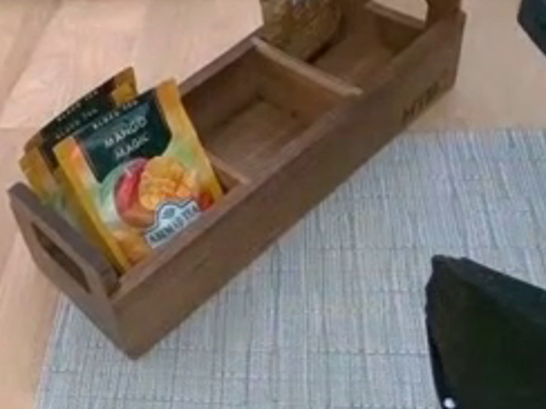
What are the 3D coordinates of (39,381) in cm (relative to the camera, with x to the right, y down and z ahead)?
(-10.4, 8.0, 31.6)

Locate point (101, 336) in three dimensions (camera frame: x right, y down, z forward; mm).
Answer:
(-79, 61, 331)

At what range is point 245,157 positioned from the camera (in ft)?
1.292

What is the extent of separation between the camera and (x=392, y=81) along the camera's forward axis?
0.374 m

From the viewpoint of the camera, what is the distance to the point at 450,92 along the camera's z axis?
0.427 metres

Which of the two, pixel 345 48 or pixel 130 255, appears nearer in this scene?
pixel 130 255

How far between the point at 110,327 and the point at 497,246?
0.179m

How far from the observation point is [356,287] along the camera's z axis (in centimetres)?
34.6

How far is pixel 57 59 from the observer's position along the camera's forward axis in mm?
463

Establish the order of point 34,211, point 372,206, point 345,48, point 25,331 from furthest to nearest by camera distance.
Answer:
point 345,48 > point 372,206 > point 25,331 > point 34,211

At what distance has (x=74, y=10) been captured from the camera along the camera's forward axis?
0.498 metres

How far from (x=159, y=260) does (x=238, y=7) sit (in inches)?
9.72

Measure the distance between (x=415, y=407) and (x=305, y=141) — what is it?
12.1 centimetres

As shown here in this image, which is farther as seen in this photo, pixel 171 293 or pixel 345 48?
pixel 345 48

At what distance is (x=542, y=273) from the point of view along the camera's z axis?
35.0 centimetres

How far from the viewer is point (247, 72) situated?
40.1 cm

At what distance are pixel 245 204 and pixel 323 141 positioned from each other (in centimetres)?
5.1

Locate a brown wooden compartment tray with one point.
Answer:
(220,246)
